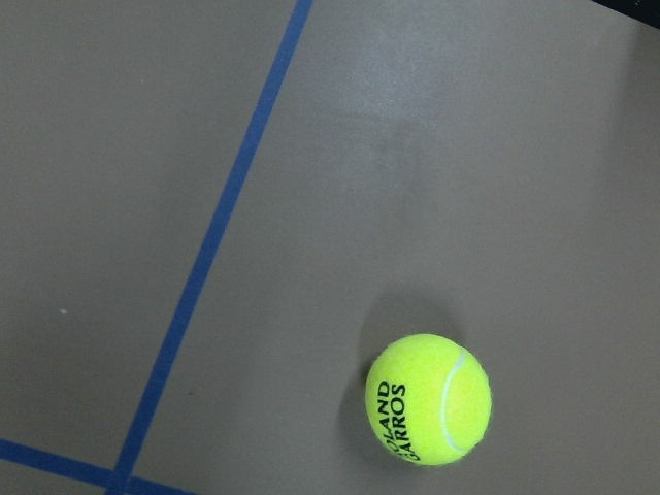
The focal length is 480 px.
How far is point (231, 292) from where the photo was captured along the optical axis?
0.958ft

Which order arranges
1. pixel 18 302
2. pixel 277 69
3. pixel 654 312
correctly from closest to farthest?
pixel 18 302 < pixel 277 69 < pixel 654 312

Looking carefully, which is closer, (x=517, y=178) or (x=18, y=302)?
(x=18, y=302)

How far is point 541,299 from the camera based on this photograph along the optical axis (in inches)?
12.64

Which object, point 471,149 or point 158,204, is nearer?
point 158,204

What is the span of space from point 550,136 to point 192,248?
25.5 cm

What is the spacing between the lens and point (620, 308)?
32.9 cm

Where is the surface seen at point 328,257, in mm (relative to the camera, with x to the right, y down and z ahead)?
(-1, 7, 303)

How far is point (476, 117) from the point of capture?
0.33 metres

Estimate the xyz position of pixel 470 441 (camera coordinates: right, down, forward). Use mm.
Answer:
(73, 102, 246)

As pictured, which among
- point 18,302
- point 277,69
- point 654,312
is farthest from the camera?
point 654,312

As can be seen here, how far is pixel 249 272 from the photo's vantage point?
29.5 cm

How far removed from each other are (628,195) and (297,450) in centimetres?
28.7

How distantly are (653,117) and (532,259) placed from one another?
5.78 inches

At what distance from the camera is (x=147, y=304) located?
28.4 centimetres

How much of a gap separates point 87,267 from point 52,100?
10.5 cm

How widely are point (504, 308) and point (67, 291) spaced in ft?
0.90

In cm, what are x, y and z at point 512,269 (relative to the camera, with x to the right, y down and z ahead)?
(12.2, 1.6, 32.0)

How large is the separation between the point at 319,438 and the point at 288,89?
0.22 meters

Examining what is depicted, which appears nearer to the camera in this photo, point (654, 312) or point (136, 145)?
point (136, 145)

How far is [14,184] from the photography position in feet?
0.92

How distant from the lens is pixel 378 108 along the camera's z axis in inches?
12.53

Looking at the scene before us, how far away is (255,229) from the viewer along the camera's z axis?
0.977ft
